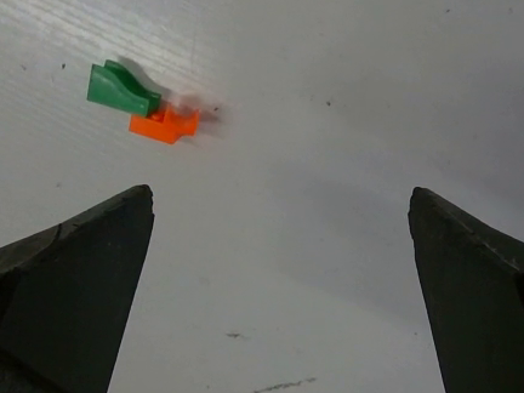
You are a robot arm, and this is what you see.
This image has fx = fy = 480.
Query: Taking x to grow rightward, would the offset dx = x_object - x_centre for the curved orange lego @ (163,125) be negative or positive?
Result: negative
Query: Nudging the green lego @ (114,89) so it sits nearer the image's vertical centre line means moving it which way, left or right?
Result: right
Query: To fix the centring error on the curved orange lego @ (163,125), should the camera be rotated right or left?
Result: left
